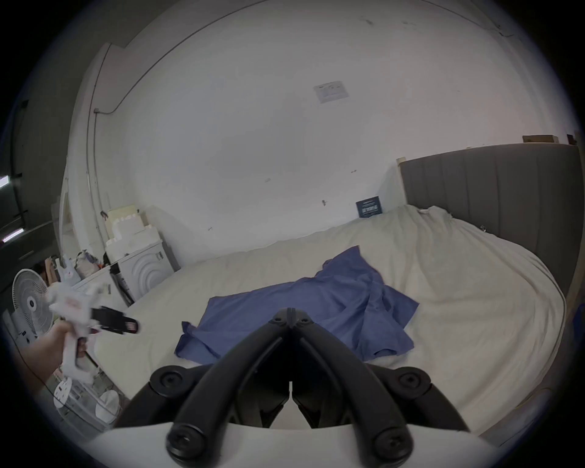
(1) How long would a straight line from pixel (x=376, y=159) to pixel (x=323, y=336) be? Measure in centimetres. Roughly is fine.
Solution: I get 129 centimetres.
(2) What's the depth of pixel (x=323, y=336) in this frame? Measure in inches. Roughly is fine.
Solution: Roughly 3 inches from the viewpoint.
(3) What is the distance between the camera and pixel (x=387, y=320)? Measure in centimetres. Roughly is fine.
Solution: Depth: 27 centimetres.
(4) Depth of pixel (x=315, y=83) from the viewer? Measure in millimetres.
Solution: Roughly 956 millimetres.
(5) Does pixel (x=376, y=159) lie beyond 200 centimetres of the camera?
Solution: no
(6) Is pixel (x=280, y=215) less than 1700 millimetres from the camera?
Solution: yes
